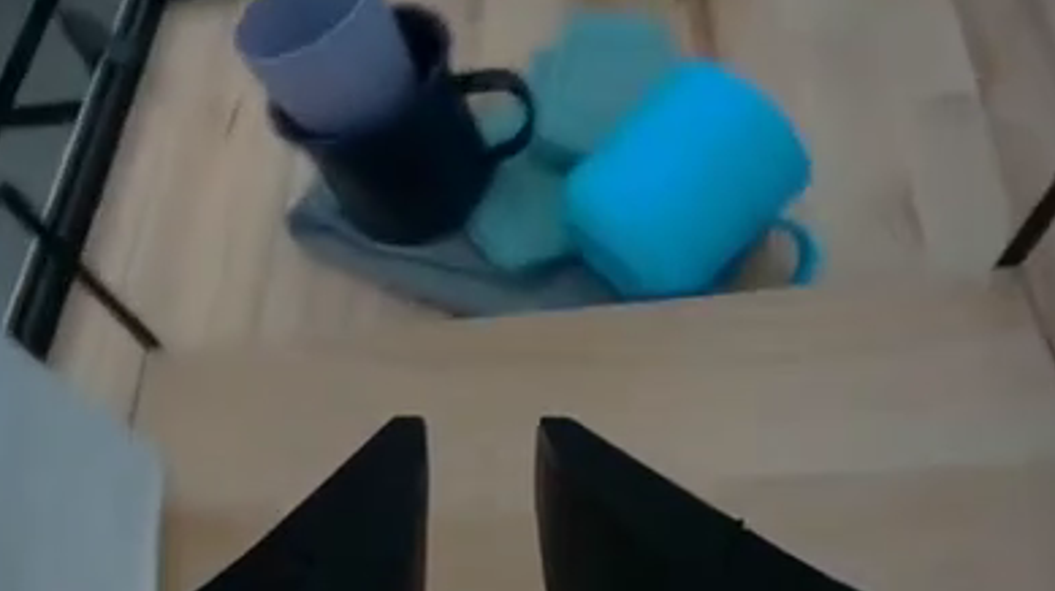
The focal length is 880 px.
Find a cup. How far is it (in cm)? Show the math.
Location: (405, 172)
Edges: (334, 191), (488, 71)
Size in pixels = √((488 - 334)² + (191 - 71)²) = 195 px
Real size ≈ 10.1 cm
Depth = focal length × real size / size in pixels = 880 × 10.1 / 195 = 45.6 cm
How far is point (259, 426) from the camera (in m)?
0.416
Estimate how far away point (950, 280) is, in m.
0.380
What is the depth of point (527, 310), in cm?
45.6
